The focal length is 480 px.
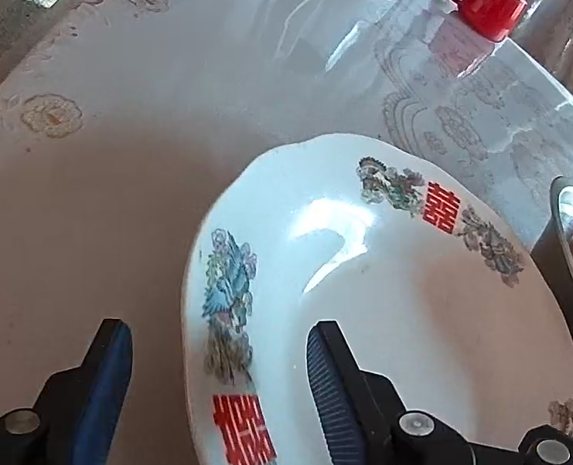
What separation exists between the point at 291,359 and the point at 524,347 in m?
0.12

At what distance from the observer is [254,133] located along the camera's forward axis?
223 mm

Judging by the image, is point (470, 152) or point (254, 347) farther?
point (470, 152)

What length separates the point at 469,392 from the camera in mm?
197

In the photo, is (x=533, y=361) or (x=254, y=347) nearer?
(x=254, y=347)

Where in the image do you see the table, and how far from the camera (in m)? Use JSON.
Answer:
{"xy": [144, 99], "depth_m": 0.199}

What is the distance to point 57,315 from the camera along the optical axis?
5.10 inches

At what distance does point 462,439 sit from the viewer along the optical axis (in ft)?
0.25

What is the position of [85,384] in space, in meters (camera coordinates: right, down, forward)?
(-0.038, 0.030, 0.083)

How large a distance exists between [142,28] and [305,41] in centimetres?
12.3

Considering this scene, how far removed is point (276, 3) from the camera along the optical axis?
323mm

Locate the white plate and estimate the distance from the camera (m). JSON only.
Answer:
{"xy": [386, 324], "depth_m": 0.189}

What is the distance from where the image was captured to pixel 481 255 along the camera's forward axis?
21.4cm

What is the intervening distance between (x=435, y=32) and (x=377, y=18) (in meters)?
0.12

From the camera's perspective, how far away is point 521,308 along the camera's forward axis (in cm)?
20.9

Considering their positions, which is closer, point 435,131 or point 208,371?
point 208,371

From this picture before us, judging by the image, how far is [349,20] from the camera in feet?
1.24

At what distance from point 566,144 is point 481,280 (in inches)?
17.98

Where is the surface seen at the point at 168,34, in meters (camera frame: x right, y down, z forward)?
(-0.062, -0.107, 0.235)
